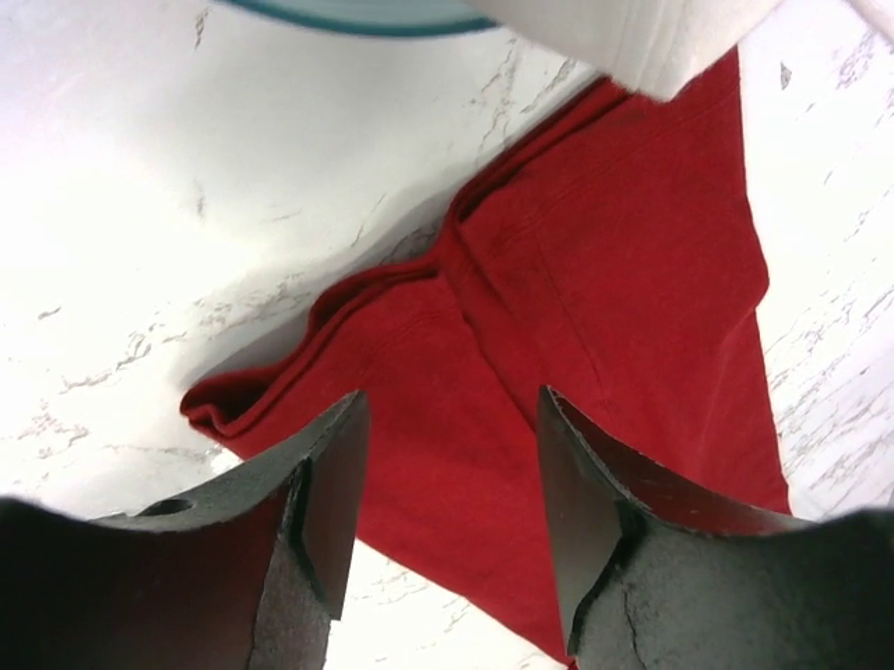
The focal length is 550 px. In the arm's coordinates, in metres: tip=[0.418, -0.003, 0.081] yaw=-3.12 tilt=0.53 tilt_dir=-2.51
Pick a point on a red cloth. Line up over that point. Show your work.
Red cloth: pixel (594, 268)
Where the gripper would land: (377, 307)
Gap right in the image ≈ 0.096 m
Gap up in the image ≈ -0.006 m (as if seen from straight overhead; perspective puts the point's pixel above the landing spot)
Image right, in the arm's axes = (cos(yaw), sin(yaw)) = (cos(-3.12), sin(-3.12)) = (-1.000, -0.022)
Image up, in the arm's axes = (-sin(yaw), cos(yaw)) = (0.022, -1.000)
Move = gap right * image right + gap up * image up = 0.096 * (-1.000, -0.022) + (-0.006) * (0.022, -1.000) = (-0.096, 0.004) m
Goal = tip + move = (0.418, -0.003) + (-0.096, 0.004) = (0.322, 0.001) m
Distance to move = sqrt((-0.096)^2 + 0.004^2) = 0.096 m
Lined up to begin with (within 0.02 m)? 0.096 >= 0.02, so no
